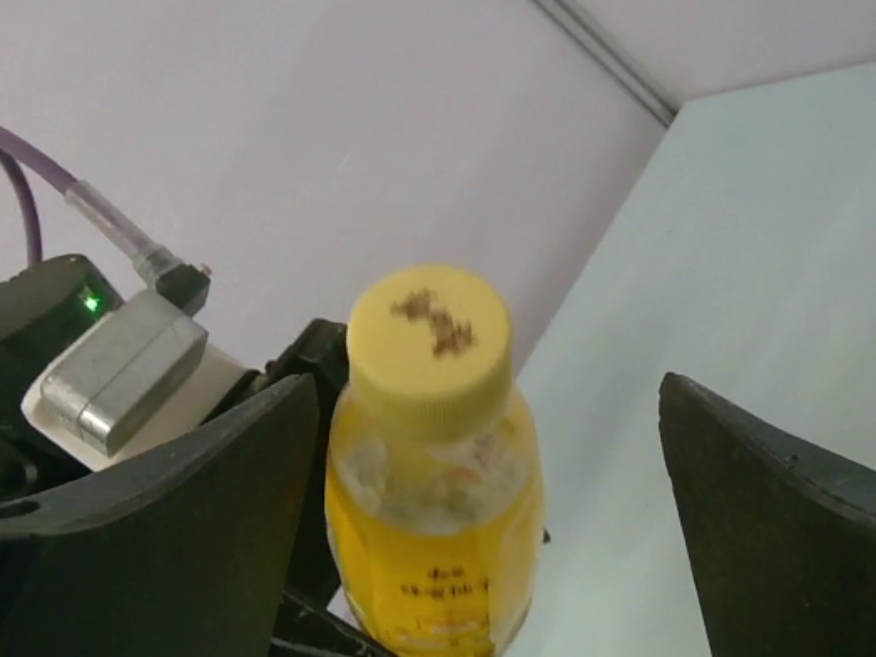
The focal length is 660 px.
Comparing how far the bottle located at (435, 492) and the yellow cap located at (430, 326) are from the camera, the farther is the bottle.
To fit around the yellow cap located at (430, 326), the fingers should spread 3 centimetres.
